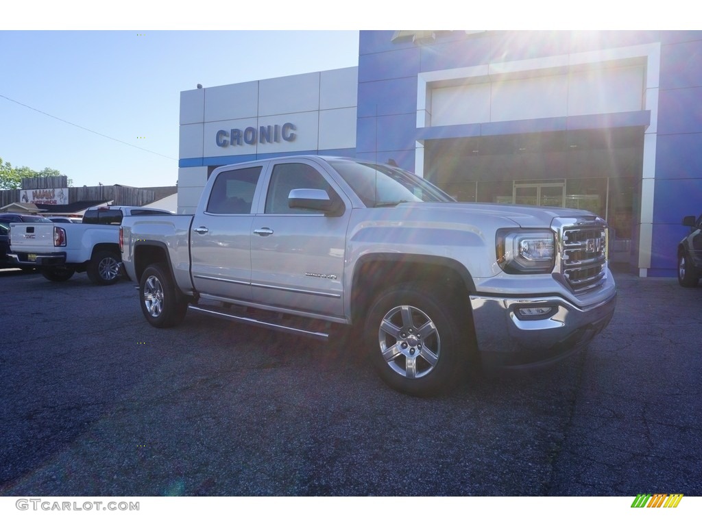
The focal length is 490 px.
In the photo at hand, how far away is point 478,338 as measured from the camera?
130 inches

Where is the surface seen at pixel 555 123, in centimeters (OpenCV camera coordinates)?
(540, -368, 1305)

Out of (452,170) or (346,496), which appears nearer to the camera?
(346,496)

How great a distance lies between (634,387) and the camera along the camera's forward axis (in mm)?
3912

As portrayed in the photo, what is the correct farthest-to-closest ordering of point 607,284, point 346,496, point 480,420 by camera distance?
point 607,284 > point 480,420 > point 346,496

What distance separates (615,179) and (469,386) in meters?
15.7

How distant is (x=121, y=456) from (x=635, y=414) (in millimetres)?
3291

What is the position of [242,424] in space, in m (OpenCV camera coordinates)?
(-0.71, 1.06, 3.22)

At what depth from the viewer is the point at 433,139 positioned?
1469 cm

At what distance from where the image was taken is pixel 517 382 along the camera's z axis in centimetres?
404

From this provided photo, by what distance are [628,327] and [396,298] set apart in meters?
4.00

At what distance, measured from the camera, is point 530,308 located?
3.17 m

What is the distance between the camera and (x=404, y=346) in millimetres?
3680

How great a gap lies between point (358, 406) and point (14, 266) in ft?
37.3

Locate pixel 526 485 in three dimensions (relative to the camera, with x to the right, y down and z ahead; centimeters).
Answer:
(87, 111, 246)

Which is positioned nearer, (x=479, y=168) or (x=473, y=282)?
(x=473, y=282)

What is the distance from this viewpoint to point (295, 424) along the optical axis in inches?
127

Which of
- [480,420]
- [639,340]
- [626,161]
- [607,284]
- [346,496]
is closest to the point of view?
[346,496]

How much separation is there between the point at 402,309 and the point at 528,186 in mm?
15588

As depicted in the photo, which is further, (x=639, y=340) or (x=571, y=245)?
(x=639, y=340)

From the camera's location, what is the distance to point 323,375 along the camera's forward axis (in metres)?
4.25

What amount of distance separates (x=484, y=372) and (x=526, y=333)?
440mm

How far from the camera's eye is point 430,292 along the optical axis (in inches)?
140
